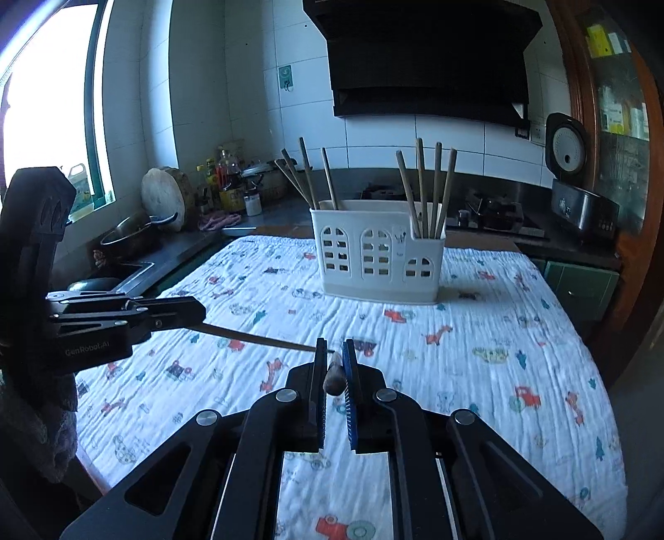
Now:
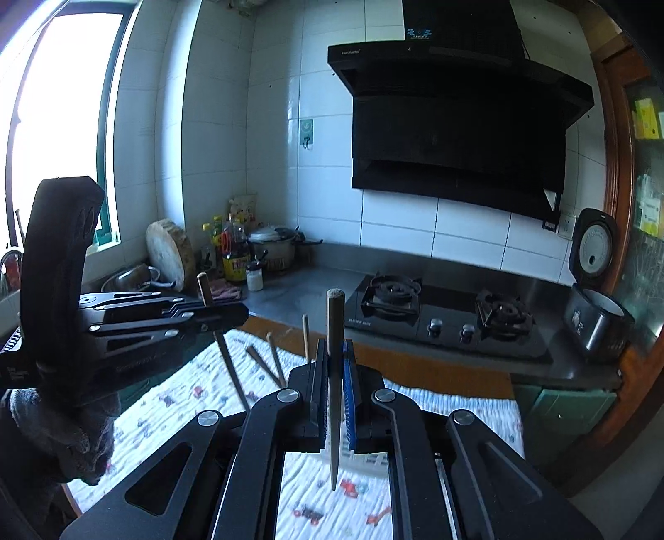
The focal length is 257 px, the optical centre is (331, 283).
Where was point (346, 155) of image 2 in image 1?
[326, 90]
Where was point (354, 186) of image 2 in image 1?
[336, 114]
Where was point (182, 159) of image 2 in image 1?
[172, 111]
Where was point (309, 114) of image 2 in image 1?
[286, 61]
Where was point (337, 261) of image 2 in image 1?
[328, 186]
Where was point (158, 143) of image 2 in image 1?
[145, 105]
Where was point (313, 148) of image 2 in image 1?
[294, 90]
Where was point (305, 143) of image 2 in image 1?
[285, 86]
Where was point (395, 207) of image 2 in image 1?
[376, 128]
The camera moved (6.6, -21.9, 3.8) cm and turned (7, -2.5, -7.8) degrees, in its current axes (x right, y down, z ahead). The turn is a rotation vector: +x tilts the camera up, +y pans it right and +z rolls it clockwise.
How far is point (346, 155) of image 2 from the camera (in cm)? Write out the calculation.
In image 1: (326, 90)
Lens distortion: too large to triangulate
Estimated depth: about 102.9 cm
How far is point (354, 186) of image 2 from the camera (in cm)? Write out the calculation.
In image 1: (336, 114)
Lens distortion: too large to triangulate
Estimated depth: about 100.7 cm
